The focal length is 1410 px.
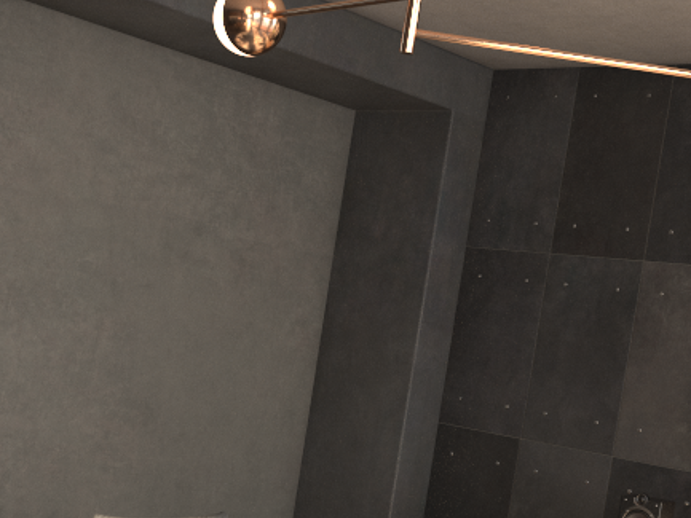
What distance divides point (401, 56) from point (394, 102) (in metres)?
0.44

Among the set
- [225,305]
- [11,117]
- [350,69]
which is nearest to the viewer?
[11,117]

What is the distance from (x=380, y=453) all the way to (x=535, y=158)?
6.07 ft

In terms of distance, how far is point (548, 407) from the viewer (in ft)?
24.7

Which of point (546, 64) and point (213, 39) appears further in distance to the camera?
point (546, 64)

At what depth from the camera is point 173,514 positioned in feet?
25.0

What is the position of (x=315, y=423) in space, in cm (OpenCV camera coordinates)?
(-18, 97, 828)

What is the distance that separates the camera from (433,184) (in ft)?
26.0

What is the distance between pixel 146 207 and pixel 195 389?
1052 millimetres

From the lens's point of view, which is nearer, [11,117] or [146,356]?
[11,117]

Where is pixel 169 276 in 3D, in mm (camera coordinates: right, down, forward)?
(-932, 96, 7485)

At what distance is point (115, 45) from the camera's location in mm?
7140

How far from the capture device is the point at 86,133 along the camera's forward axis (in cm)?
705

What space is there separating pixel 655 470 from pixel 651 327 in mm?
730

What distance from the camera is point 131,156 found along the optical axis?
7255 mm

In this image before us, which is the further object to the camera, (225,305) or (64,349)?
(225,305)

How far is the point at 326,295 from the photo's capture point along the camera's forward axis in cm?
836

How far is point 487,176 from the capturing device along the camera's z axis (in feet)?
26.5

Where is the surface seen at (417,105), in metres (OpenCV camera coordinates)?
(0.40, -0.85, 7.96)

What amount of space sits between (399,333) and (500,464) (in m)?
0.93

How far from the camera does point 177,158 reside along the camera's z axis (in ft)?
24.5

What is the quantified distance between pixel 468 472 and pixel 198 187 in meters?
2.17

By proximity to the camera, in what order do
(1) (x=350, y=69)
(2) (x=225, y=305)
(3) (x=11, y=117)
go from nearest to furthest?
1. (3) (x=11, y=117)
2. (1) (x=350, y=69)
3. (2) (x=225, y=305)
